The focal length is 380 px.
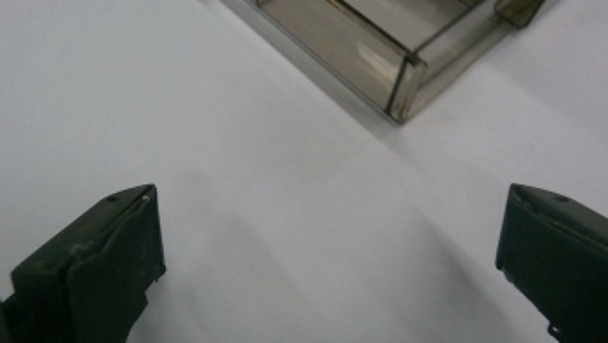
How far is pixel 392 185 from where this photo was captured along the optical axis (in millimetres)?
124

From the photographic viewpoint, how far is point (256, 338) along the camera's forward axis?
0.331 ft

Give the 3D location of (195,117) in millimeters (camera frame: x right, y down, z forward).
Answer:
(-38, -19, 134)

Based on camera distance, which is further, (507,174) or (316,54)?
(316,54)

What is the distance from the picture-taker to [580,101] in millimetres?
142

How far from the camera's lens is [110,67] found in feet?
0.468

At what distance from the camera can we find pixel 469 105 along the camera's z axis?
14.0 cm

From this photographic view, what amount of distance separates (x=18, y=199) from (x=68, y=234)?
0.239 ft

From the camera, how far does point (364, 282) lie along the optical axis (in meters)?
0.109

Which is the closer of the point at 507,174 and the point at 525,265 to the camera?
the point at 525,265

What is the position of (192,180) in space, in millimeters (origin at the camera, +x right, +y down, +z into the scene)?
(-36, 3, 122)

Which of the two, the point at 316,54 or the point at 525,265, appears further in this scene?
the point at 316,54

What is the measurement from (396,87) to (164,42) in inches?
3.64

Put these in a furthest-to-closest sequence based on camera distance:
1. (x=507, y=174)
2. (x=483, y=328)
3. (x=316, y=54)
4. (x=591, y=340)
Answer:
(x=316, y=54), (x=507, y=174), (x=483, y=328), (x=591, y=340)

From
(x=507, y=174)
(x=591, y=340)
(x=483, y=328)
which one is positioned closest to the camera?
(x=591, y=340)

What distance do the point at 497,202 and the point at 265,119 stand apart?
0.081 metres

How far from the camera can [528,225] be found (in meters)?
0.078

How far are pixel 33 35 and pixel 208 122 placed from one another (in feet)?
0.276

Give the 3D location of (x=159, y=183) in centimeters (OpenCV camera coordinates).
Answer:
(-4.7, 0.4, 12.1)

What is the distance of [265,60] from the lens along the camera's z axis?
14.7cm

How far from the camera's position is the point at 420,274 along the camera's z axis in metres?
0.110

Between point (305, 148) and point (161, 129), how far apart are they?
0.051m

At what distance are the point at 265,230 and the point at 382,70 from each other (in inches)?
2.47
